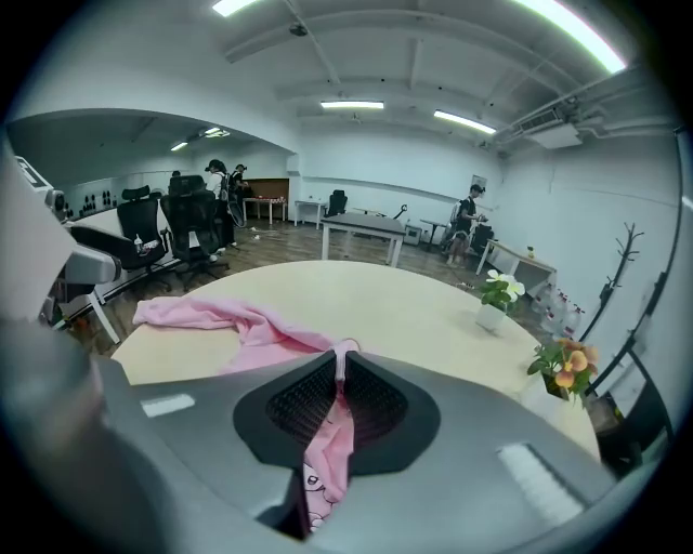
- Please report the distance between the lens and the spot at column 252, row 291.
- 37.9 centimetres
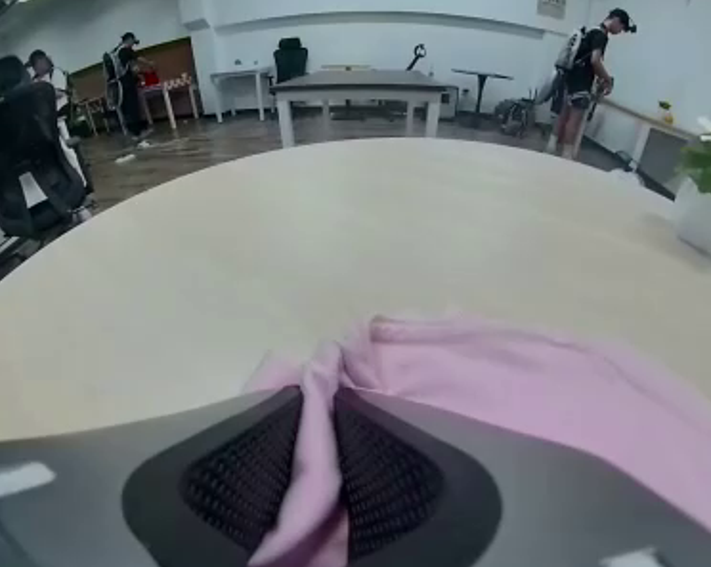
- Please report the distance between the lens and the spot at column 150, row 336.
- 14.9 centimetres
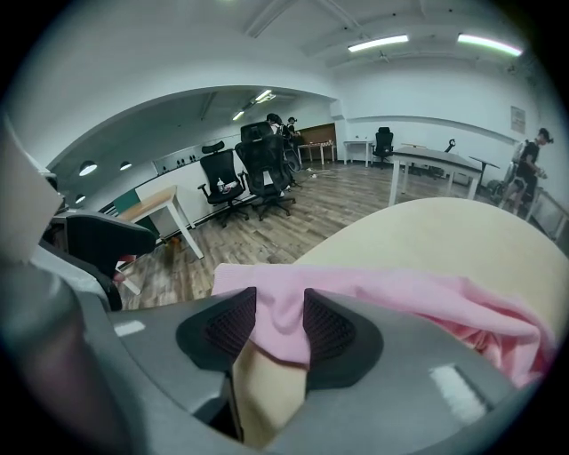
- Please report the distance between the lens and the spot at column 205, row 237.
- 166.7 centimetres
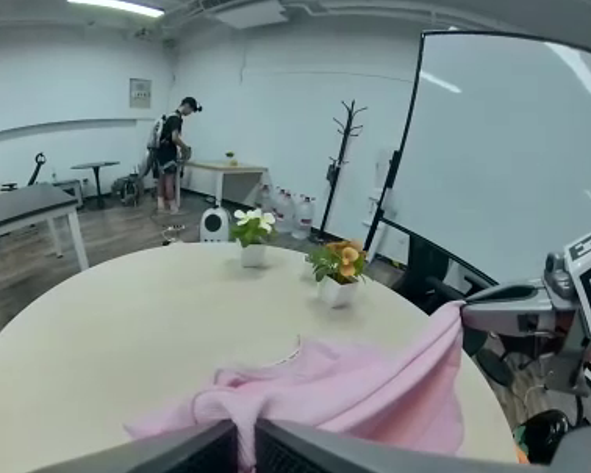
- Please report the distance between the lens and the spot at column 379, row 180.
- 284.6 centimetres
